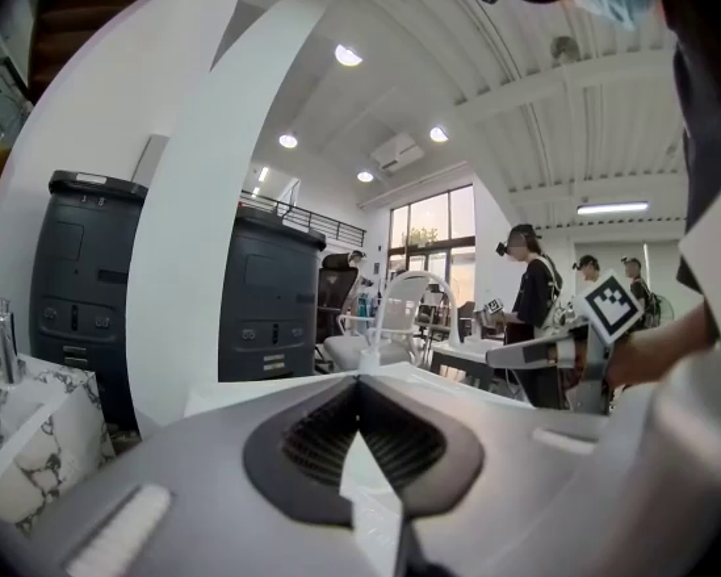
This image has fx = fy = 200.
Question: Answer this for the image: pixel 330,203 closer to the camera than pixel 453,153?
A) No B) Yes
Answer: A) No

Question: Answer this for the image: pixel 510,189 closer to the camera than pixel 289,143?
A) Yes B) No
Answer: A) Yes

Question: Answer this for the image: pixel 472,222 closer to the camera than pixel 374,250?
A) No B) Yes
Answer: B) Yes

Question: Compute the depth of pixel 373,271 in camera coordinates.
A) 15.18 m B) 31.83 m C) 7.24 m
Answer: C) 7.24 m

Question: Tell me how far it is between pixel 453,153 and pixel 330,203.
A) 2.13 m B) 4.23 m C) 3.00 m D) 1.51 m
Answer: B) 4.23 m

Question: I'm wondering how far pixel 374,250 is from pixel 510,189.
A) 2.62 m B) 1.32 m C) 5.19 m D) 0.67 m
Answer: C) 5.19 m

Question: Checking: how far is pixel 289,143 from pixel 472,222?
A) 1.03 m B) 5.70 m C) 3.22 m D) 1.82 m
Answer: B) 5.70 m

